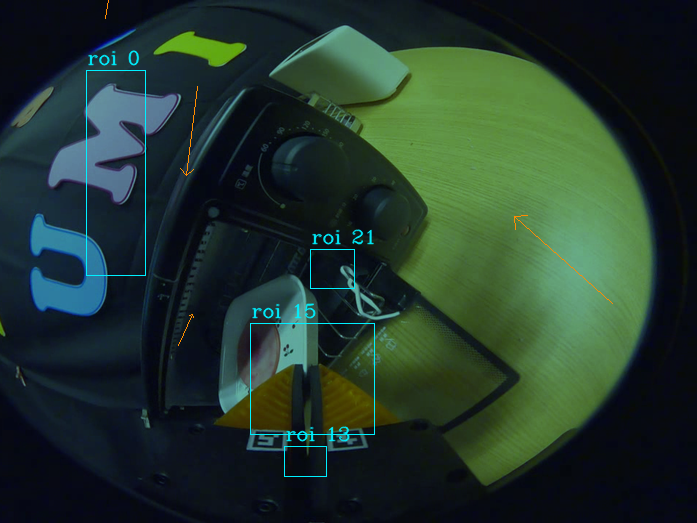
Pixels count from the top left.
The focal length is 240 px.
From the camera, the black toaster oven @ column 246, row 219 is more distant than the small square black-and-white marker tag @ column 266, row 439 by 2.0 inches.
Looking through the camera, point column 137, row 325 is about 19.3 inches away.
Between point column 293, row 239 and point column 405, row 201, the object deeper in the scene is point column 405, row 201.
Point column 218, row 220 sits 3.9 inches from the camera.
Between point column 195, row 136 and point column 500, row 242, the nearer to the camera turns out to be point column 500, row 242.
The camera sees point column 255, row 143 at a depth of 3.5 inches.
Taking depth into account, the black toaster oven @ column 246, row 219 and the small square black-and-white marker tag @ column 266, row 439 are 4.3 inches apart.
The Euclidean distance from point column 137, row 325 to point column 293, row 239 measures 29.3 inches.
